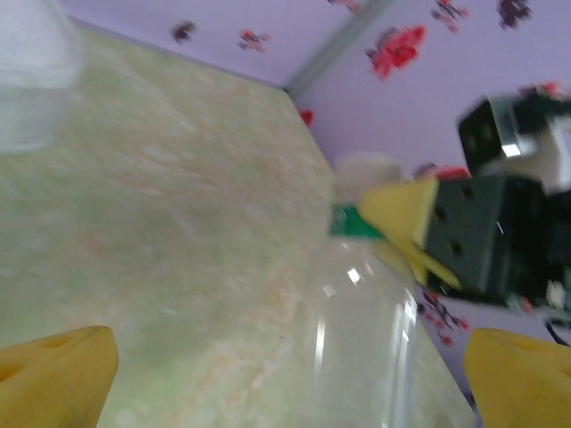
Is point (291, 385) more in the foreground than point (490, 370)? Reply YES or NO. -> NO.
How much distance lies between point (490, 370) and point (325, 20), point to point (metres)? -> 0.723 metres.
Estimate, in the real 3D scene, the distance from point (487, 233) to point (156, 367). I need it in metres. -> 0.256 metres.
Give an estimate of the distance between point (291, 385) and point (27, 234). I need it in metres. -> 0.276 metres.
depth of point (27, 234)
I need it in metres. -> 0.265 metres.
